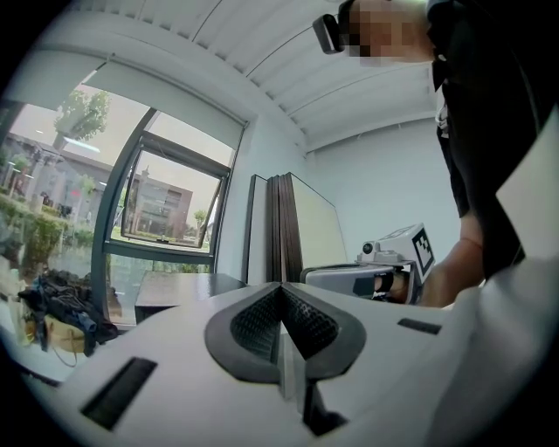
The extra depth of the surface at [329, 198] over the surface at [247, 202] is 1.9 feet.
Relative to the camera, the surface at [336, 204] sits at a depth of 5.0 feet.
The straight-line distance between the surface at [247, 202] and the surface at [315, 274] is 3.2 feet.
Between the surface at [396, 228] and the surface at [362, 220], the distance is 1.2 feet.
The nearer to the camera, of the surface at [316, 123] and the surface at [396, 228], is the surface at [396, 228].
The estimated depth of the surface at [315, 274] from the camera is 0.4 feet.
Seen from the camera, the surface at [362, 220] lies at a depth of 4.3 feet.
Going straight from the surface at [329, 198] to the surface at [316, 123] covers 3.5 feet.
